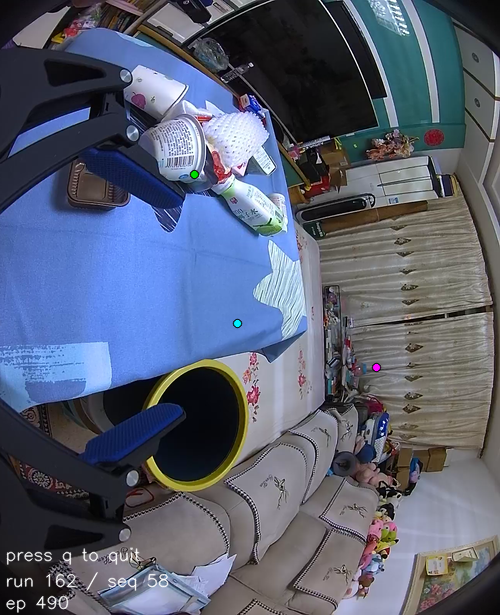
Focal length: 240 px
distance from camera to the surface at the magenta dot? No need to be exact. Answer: 99 inches.
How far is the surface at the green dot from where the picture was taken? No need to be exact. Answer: 10 inches.
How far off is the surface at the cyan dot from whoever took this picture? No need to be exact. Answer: 15 inches.
